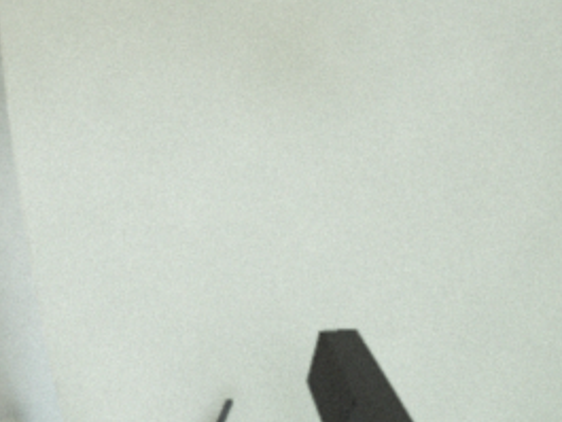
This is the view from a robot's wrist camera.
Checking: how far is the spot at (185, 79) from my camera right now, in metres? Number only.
0.236
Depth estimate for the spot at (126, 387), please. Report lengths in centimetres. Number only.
21.3
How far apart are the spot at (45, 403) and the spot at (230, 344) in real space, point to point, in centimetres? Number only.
94.2
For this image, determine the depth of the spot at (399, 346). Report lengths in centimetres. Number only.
25.5
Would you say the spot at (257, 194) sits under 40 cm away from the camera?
yes
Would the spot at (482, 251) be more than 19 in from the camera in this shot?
no
